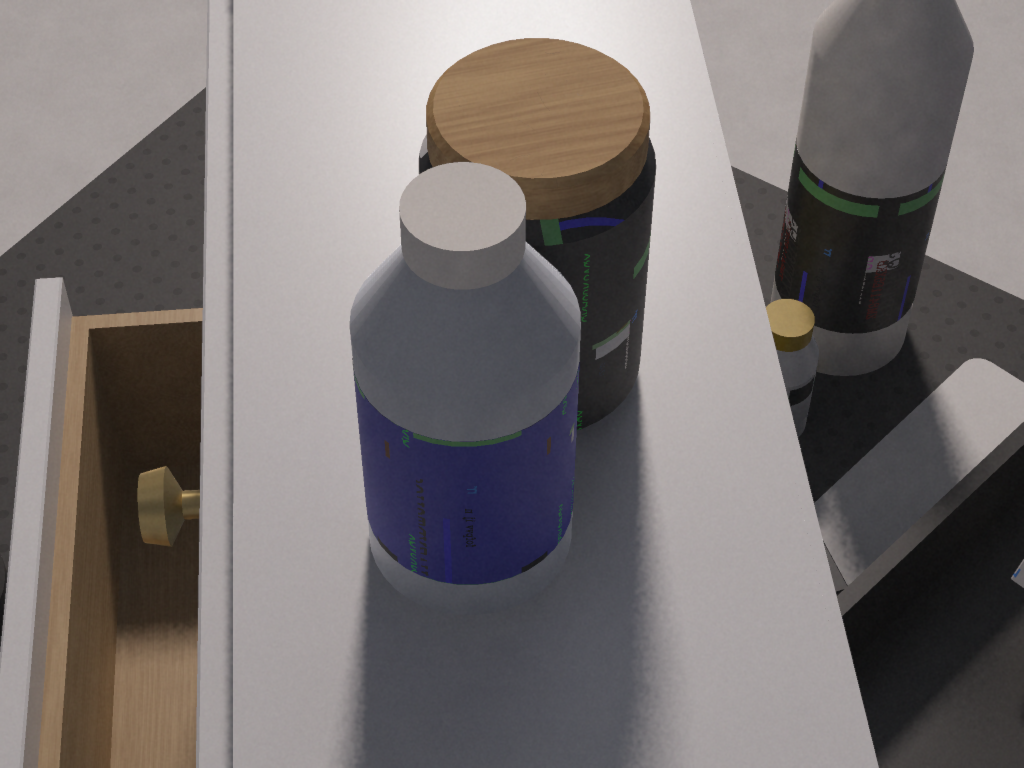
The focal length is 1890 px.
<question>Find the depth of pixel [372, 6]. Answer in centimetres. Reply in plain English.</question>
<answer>The z-distance from the camera to pixel [372, 6] is 70.0 cm.</answer>
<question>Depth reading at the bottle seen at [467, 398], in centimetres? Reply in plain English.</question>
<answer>The distance between the camera and the bottle seen at [467, 398] comes out to 45.7 cm.</answer>
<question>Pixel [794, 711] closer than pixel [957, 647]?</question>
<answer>yes</answer>
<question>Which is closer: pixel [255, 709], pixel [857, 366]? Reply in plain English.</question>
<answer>Between pixel [255, 709] and pixel [857, 366], the one closer to the camera is pixel [255, 709].</answer>
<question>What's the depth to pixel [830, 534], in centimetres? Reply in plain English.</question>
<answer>Pixel [830, 534] is at a depth of 110.7 cm.</answer>
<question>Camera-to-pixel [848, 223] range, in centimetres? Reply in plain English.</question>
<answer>Looking through the camera, pixel [848, 223] is about 109.0 cm away.</answer>
